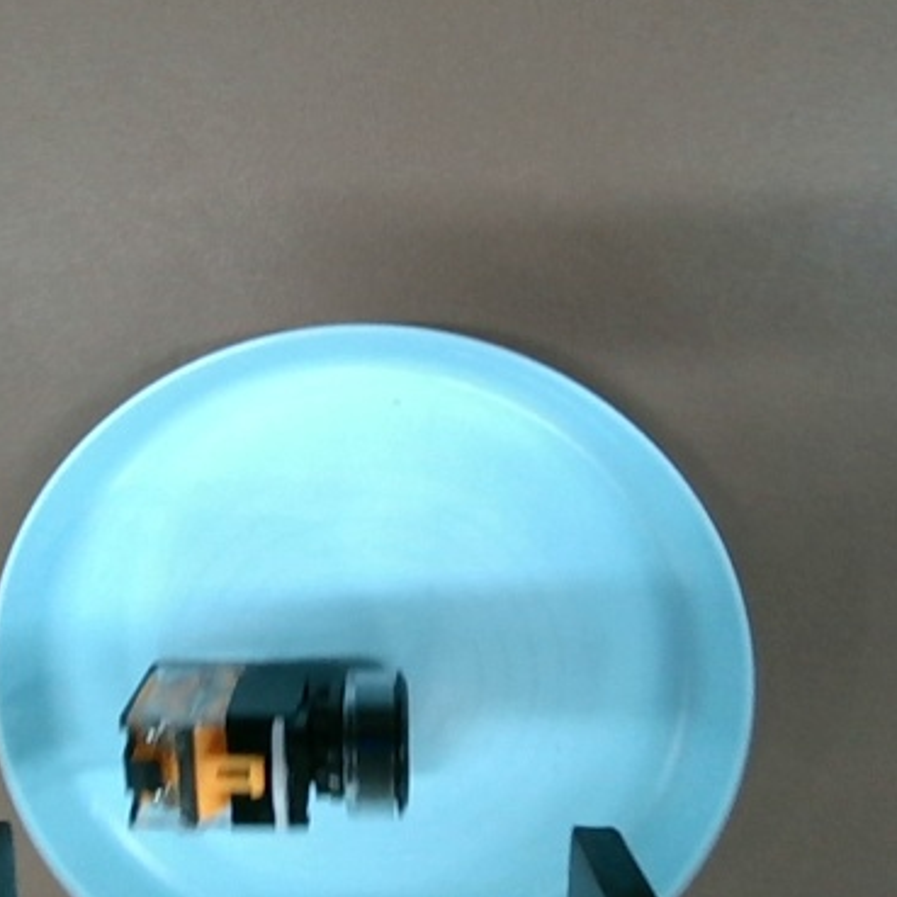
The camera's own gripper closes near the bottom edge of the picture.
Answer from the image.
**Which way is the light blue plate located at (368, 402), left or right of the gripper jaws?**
right

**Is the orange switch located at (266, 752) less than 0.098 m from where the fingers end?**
yes

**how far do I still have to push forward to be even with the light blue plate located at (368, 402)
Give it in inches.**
2.4 in

